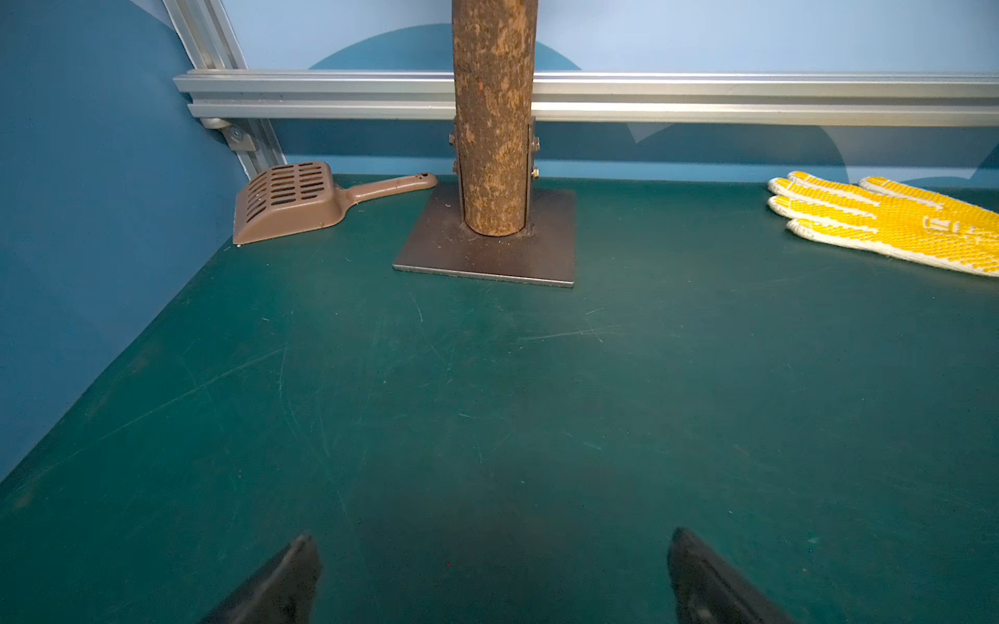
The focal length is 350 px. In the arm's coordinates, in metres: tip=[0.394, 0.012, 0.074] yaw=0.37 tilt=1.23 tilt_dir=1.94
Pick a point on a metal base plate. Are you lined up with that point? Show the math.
Metal base plate: pixel (532, 256)
Where the gripper would land if lowered straight down: (496, 576)
Offset right in the picture: about 0.031 m
Offset up in the picture: about 0.201 m
Picture right, in the arm's axes = (cos(yaw), sin(yaw)) = (cos(0.37), sin(0.37)) = (0.932, 0.362)
Picture up, in the arm's axes = (-sin(yaw), cos(yaw)) = (-0.362, 0.932)
Move = offset right * picture right + offset up * picture up = 0.031 * (0.932, 0.362) + 0.201 * (-0.362, 0.932) = (-0.044, 0.199) m
Goal = tip + move = (0.394, 0.012) + (-0.044, 0.199) = (0.350, 0.211) m
Distance to move = sqrt((-0.044)^2 + 0.199^2) = 0.204 m
Lined up (within 0.02 m)? 0.204 >= 0.02, so no
